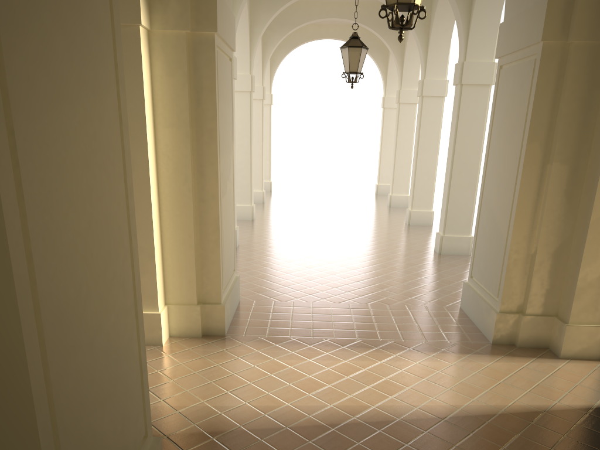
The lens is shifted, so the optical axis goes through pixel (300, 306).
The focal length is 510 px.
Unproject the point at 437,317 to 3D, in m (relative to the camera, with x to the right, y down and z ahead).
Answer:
(2.04, 0.16, 7.63)

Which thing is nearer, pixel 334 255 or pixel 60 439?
pixel 60 439

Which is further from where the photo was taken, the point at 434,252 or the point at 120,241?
the point at 434,252

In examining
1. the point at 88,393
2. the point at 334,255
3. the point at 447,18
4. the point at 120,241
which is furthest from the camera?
the point at 447,18

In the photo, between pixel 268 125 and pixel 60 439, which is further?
pixel 268 125

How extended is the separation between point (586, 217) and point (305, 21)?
46.9ft

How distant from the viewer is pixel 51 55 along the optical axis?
2.11 m

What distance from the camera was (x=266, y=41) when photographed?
1727cm

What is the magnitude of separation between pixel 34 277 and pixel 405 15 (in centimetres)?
1431

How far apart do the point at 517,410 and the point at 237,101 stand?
39.5ft

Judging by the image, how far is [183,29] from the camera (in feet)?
18.1

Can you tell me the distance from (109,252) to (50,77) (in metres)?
0.94

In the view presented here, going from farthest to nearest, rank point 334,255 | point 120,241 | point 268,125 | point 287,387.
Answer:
point 268,125 > point 334,255 > point 287,387 > point 120,241

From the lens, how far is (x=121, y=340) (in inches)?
119

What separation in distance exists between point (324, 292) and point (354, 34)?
173 inches

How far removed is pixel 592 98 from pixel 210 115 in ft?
14.1

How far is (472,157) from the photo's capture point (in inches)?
433

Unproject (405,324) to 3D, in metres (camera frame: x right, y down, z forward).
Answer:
(1.50, 0.26, 7.32)

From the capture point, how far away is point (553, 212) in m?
6.12

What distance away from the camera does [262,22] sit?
44.8ft

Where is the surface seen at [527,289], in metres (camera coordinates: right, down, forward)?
(2.89, -0.22, 6.52)

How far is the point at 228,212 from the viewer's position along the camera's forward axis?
7001mm

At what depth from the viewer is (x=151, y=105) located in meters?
5.75
